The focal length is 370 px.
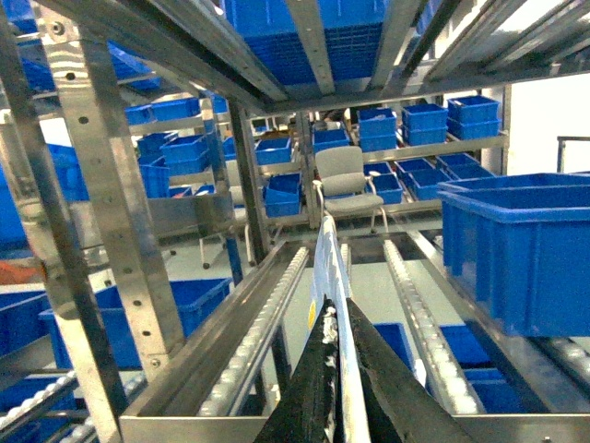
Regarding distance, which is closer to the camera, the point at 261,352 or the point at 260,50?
the point at 261,352

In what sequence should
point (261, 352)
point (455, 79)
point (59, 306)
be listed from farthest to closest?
1. point (455, 79)
2. point (261, 352)
3. point (59, 306)

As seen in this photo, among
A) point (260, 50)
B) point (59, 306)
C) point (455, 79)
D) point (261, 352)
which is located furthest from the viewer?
point (455, 79)

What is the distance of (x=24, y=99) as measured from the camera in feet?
1.445

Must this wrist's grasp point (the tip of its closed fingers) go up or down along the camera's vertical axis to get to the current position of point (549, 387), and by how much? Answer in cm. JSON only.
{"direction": "down", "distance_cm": 15.1}

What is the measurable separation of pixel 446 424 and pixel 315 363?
0.025 m

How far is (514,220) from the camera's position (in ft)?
1.482

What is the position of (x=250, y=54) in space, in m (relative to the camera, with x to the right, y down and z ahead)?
(-0.108, -0.345, 0.731)

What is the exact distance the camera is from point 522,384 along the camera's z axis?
41.6 cm

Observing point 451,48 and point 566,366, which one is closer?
point 566,366

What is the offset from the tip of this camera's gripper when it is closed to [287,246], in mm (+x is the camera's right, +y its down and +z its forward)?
(-69, 42, 1191)

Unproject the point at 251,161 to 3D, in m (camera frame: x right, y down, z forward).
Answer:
(-0.154, -0.193, 1.070)

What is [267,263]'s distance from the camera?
3.430ft

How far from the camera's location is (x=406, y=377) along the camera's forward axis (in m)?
0.069

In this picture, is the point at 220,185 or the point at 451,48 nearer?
the point at 451,48

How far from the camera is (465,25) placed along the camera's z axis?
28.45 inches

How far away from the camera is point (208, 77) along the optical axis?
71.0 cm

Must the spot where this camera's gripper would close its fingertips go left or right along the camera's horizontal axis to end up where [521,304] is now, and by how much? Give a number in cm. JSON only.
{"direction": "right", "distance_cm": 27.8}

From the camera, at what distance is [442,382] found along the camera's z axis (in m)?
0.457

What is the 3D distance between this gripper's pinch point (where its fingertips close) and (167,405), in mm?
453

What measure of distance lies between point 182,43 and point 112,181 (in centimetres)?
28.1

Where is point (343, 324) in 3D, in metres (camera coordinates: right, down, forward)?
(0.009, 0.022, 0.085)

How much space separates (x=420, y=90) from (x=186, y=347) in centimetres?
97.1

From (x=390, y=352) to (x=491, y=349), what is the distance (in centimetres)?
50.5

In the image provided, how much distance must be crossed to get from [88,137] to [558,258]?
599 millimetres

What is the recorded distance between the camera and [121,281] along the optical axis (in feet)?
1.653

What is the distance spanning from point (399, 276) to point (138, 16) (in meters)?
0.715
